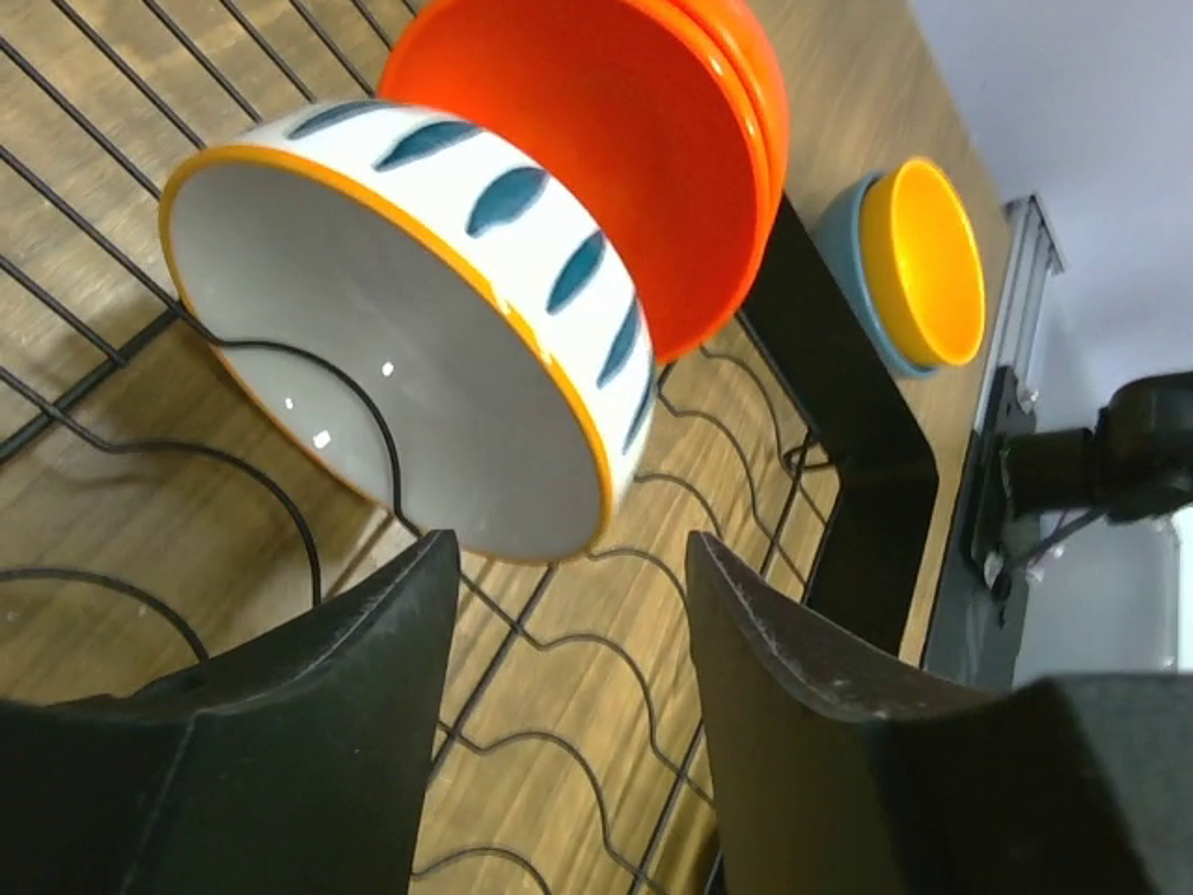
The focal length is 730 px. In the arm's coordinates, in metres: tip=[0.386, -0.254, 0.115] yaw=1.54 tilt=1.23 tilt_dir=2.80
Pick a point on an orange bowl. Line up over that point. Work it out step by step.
Orange bowl: pixel (616, 92)
Spot straight below the gripper: (377, 575)
Offset right in the image ≈ 0.010 m
Offset up in the image ≈ 0.112 m
Image right, in the arm's axes = (cos(yaw), sin(yaw)) = (cos(1.54), sin(1.54)) = (0.031, 1.000)
Image up, in the arm's axes = (-sin(yaw), cos(yaw)) = (-1.000, 0.031)
Move = offset right × image right + offset up × image up = 0.010 × (0.031, 1.000) + 0.112 × (-1.000, 0.031) = (-0.112, 0.013) m
Goal = tip + move = (0.386, -0.254) + (-0.112, 0.013) = (0.274, -0.241) m
Distance to move = √((-0.112)² + 0.013²) = 0.113 m
Lined up to begin with (within 0.02 m)? 0.113 ≥ 0.02, so no
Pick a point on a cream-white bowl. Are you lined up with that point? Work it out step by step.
Cream-white bowl: pixel (466, 234)
Spot straight below the gripper: (377, 575)
Offset right in the image ≈ -0.041 m (measured parallel to the ground, though from here the point appears right of the landing spot)
Offset up in the image ≈ 0.044 m
Image right, in the arm's axes = (cos(yaw), sin(yaw)) = (cos(1.54), sin(1.54)) = (0.031, 1.000)
Image up, in the arm's axes = (-sin(yaw), cos(yaw)) = (-1.000, 0.031)
Move = offset right × image right + offset up × image up = -0.041 × (0.031, 1.000) + 0.044 × (-1.000, 0.031) = (-0.045, -0.040) m
Goal = tip + move = (0.386, -0.254) + (-0.045, -0.040) = (0.341, -0.294) m
Distance to move = √((-0.045)² + (-0.040)²) = 0.060 m
Lined up (within 0.02 m)? 0.060 ≥ 0.02, so no
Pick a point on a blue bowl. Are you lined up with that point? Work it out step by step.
Blue bowl: pixel (834, 234)
Spot straight below the gripper: (377, 575)
Offset right in the image ≈ 0.220 m
Offset up in the image ≈ 0.185 m
Image right, in the arm's axes = (cos(yaw), sin(yaw)) = (cos(1.54), sin(1.54)) = (0.031, 1.000)
Image up, in the arm's axes = (-sin(yaw), cos(yaw)) = (-1.000, 0.031)
Move = offset right × image right + offset up × image up = 0.220 × (0.031, 1.000) + 0.185 × (-1.000, 0.031) = (-0.178, 0.226) m
Goal = tip + move = (0.386, -0.254) + (-0.178, 0.226) = (0.208, -0.028) m
Distance to move = √((-0.178)² + 0.226²) = 0.288 m
Lined up (within 0.02 m)? 0.288 ≥ 0.02, so no
